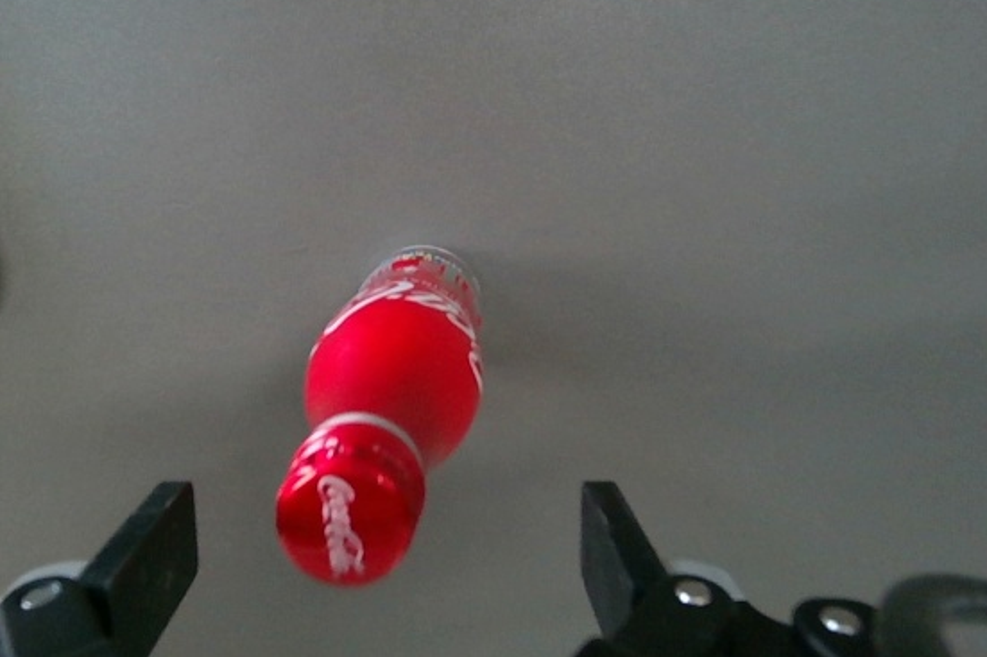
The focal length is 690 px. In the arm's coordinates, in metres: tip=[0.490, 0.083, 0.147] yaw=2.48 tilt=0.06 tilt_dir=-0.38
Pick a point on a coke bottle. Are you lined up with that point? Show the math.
Coke bottle: pixel (389, 405)
Where the gripper would land: (380, 497)
Gap right in the picture ≈ 0.002 m
Gap up in the picture ≈ 0.020 m
Picture right, in the arm's axes = (cos(yaw), sin(yaw)) = (cos(2.48), sin(2.48)) = (-0.789, 0.614)
Picture up, in the arm's axes = (-sin(yaw), cos(yaw)) = (-0.614, -0.789)
Move = gap right * picture right + gap up * picture up = 0.002 * (-0.789, 0.614) + 0.020 * (-0.614, -0.789) = (-0.014, -0.015) m
Goal = tip + move = (0.490, 0.083) + (-0.014, -0.015) = (0.476, 0.068) m
Distance to move = sqrt((-0.014)^2 + (-0.015)^2) = 0.021 m
Lined up (within 0.02 m)? 0.021 >= 0.02, so no
